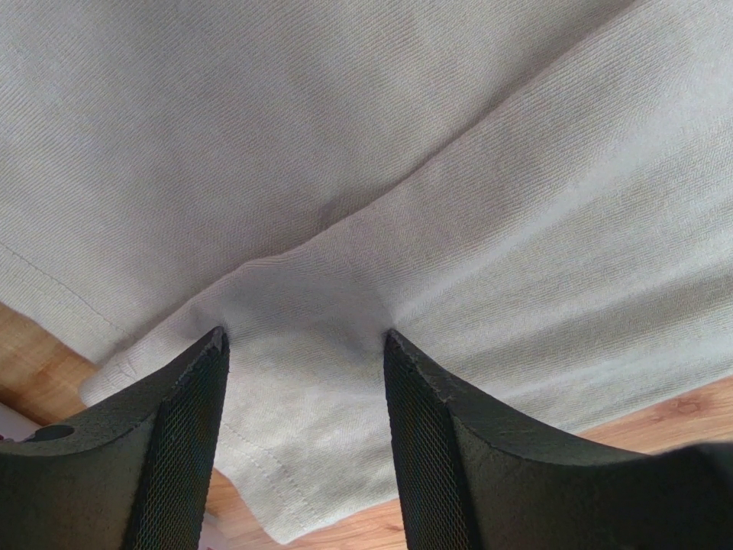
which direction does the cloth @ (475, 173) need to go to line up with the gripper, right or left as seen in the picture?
Left.
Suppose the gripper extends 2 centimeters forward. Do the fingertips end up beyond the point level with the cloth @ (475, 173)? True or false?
True.
